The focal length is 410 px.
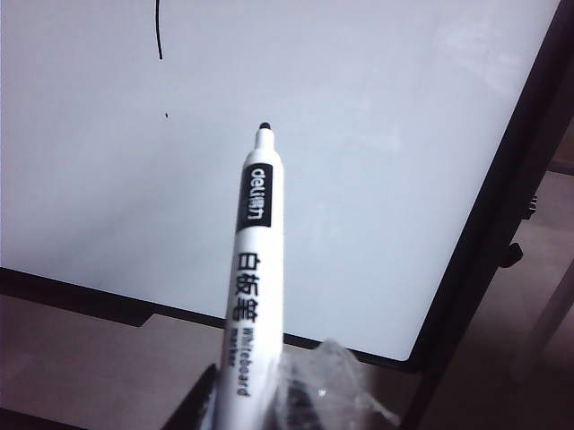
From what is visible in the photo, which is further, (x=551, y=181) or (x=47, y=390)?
(x=551, y=181)

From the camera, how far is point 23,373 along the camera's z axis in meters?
1.166

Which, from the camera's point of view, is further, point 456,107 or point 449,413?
point 449,413

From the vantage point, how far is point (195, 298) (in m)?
0.482

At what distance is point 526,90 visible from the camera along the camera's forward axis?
30.9 centimetres

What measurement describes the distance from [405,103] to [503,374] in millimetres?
1358

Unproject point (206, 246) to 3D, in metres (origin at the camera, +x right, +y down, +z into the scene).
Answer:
(-0.092, 0.036, 0.440)

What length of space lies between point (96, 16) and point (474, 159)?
0.337 meters

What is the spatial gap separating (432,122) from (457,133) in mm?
23

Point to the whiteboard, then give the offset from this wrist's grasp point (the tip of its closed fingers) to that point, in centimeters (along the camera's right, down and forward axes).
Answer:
[404,161], offset (10.7, -8.2, 25.9)

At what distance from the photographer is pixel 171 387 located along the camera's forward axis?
1180mm

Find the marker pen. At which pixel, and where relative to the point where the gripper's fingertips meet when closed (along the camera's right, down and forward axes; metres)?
(255, 270), offset (0.000, -0.023, 0.006)

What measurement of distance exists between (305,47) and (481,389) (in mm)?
1340

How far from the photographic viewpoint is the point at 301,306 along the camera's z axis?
460 millimetres

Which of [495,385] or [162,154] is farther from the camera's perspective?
[495,385]

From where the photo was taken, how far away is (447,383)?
130.9 centimetres

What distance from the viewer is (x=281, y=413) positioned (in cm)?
8.2

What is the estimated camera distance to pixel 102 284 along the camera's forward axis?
1.630 feet

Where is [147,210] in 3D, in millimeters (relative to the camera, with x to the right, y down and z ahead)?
(-152, -4, 430)
